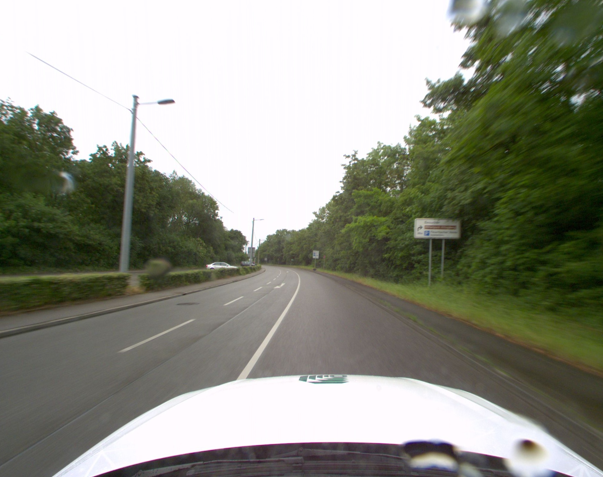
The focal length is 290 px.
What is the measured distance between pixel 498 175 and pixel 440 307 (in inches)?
158

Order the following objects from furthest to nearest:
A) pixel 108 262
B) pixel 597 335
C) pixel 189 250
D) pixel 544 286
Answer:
pixel 189 250 → pixel 108 262 → pixel 544 286 → pixel 597 335

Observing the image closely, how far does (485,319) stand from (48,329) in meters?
10.3

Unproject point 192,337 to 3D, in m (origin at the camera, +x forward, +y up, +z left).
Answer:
(6.30, -2.10, 2.31)

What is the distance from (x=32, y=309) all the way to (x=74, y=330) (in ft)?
9.22

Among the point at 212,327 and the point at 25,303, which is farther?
the point at 25,303

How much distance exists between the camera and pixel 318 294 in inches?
573

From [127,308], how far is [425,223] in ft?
45.2

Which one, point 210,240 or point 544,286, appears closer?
point 544,286

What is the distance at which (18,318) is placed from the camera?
7.91m

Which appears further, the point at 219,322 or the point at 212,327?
the point at 219,322

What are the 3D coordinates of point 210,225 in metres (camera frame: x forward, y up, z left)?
(79.85, 3.08, 23.64)

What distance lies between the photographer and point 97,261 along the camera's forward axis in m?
37.4

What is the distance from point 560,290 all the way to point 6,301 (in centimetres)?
1488

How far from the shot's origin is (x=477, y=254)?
410 inches

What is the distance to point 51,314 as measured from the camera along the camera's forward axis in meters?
8.54

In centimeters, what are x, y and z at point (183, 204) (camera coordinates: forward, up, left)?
(5999, 632, 2289)

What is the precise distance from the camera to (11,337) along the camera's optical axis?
6482mm

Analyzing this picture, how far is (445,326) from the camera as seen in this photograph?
625 cm

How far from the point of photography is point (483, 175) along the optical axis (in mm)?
6117

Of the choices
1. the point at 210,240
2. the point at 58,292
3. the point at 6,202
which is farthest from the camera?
the point at 210,240

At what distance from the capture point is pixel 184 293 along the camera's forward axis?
1524 cm

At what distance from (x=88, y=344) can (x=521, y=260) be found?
10.9 metres
